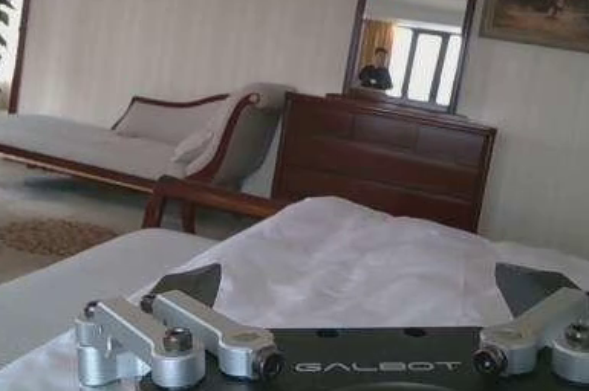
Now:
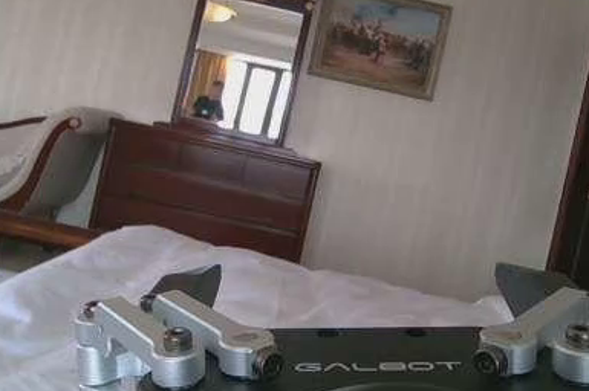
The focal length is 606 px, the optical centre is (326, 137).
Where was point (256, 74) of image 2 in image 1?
[423, 39]
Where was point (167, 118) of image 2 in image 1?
[339, 89]
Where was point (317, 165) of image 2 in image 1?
[492, 131]
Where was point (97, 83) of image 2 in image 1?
[272, 59]
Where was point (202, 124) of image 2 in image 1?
[372, 94]
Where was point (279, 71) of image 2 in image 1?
[446, 35]
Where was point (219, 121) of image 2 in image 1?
[388, 89]
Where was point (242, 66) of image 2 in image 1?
[408, 32]
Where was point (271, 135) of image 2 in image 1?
[442, 101]
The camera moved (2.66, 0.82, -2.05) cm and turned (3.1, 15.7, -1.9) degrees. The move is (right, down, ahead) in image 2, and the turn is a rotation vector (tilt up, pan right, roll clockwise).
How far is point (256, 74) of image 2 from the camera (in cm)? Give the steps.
Match in image 1: (423, 39)
Lens distortion: small
Corrected for the turn = (423, 39) rotated by (-3.1, -15.7, 1.9) degrees = (258, 74)
Shift in x = 258 − 256 = 2 px, too small to triangulate
Estimated depth ≈ 364.7 cm
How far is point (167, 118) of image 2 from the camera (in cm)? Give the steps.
Match in image 1: (339, 89)
Lens distortion: small
Corrected for the turn = (339, 89) rotated by (-3.1, -15.7, 1.9) degrees = (171, 119)
Shift in x = 171 − 167 = 4 px, too small to triangulate
Estimated depth ≈ 364.0 cm
